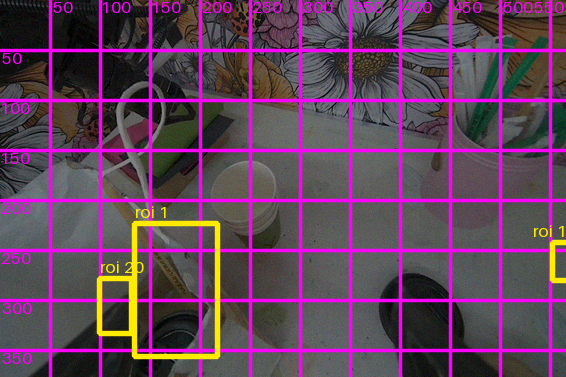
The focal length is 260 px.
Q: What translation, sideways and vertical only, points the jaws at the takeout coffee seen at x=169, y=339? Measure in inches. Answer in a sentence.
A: The gripper is lined up with the takeout coffee seen at x=169, y=339 once it moves 3.3 inches to the left and 5.9 inches down.
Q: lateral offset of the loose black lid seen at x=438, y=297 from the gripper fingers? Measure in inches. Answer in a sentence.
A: The lateral move that lines the hand up with the loose black lid seen at x=438, y=297 is 8.5 inches to the right.
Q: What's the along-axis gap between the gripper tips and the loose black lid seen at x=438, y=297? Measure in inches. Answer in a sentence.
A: To be level with the loose black lid seen at x=438, y=297, the gripper must still advance 5.8 inches.
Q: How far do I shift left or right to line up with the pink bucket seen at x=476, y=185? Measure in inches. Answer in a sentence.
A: Measured left/right from the fingertips, the pink bucket seen at x=476, y=185 sits 10.7 inches to the right.
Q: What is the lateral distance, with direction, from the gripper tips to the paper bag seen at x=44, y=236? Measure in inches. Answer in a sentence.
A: Relative to the jaws, the side-to-side position of the paper bag seen at x=44, y=236 is 8.3 inches to the left.
